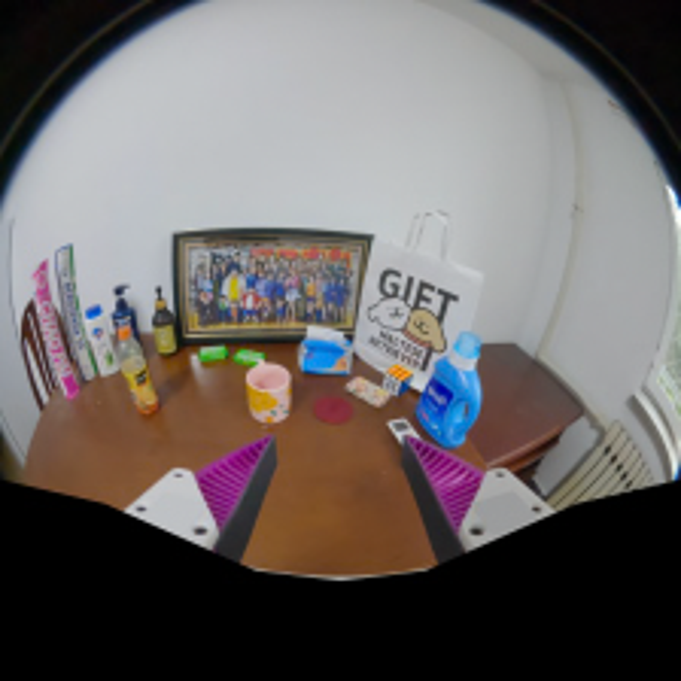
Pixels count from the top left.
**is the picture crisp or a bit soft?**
a bit soft and low-res

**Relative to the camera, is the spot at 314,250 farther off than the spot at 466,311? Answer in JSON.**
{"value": true}

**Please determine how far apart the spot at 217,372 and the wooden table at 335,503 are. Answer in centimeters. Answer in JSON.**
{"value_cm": 46.3}

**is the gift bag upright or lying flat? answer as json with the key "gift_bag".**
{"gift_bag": "upright"}

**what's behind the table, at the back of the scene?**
a plain white wall

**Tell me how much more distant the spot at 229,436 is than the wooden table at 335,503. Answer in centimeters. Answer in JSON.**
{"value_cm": 9.3}

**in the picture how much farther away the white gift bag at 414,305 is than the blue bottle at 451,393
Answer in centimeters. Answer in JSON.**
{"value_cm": 14.2}

